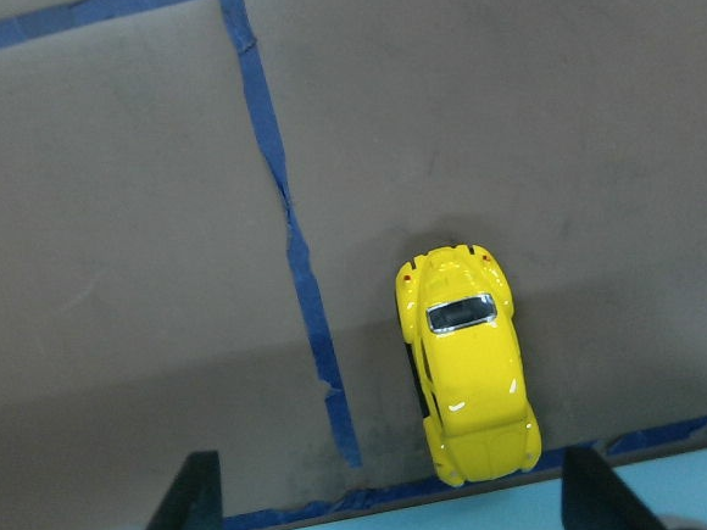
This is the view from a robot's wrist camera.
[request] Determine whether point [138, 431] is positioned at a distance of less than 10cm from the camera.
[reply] no
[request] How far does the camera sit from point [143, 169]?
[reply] Depth: 23.6cm.
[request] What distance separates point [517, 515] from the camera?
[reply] 26.8cm, roughly.
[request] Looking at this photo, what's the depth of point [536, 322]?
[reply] Point [536, 322] sits about 25.4cm away.
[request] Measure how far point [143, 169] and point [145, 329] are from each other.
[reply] It comes to 7.1cm.
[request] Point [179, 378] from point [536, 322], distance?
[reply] My estimate is 16.4cm.
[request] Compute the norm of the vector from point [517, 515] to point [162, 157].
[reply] That's roughly 23.0cm.
